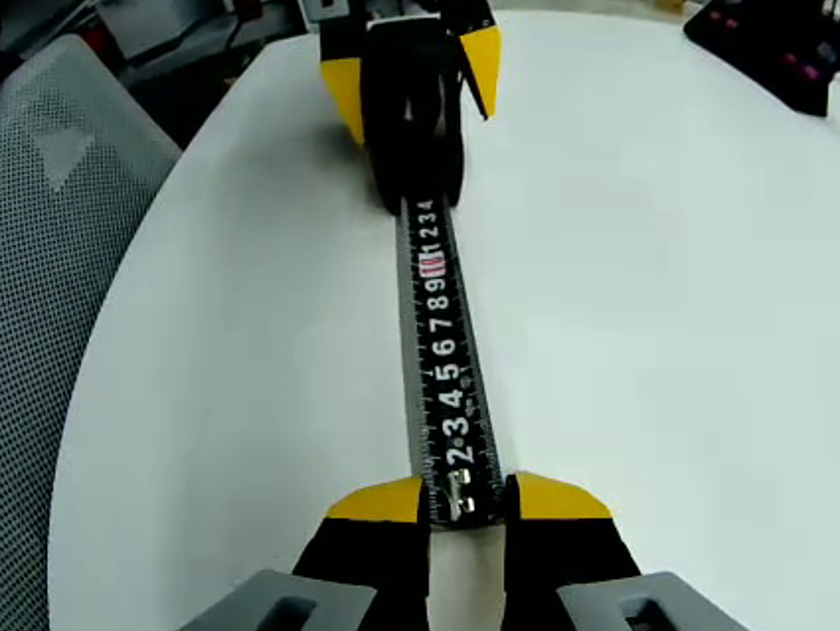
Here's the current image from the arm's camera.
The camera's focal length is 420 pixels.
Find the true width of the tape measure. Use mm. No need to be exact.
I'd say 26 mm.
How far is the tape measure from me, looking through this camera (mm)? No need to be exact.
The camera is 131 mm from the tape measure.
